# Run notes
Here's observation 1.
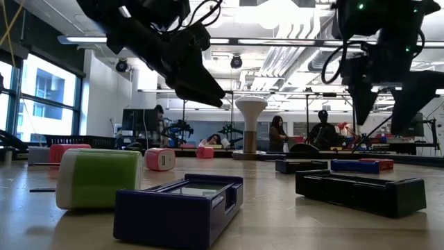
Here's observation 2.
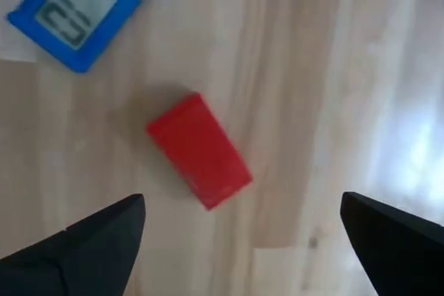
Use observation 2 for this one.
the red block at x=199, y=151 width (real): 3.4 centimeters
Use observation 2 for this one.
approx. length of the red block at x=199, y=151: 6.0 centimeters
